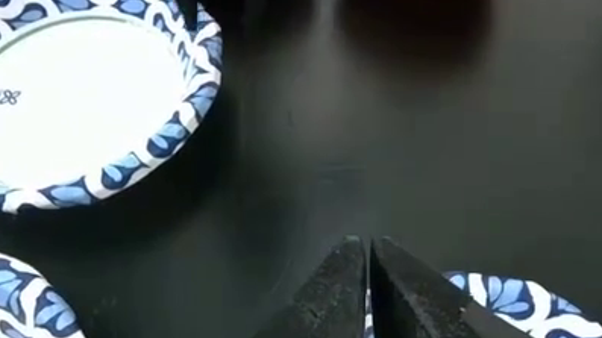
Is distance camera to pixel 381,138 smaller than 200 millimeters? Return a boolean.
false
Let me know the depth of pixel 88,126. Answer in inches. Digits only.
11.6
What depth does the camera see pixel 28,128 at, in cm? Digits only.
29.4
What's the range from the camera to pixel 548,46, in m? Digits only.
0.344
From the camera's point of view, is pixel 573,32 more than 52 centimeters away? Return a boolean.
false
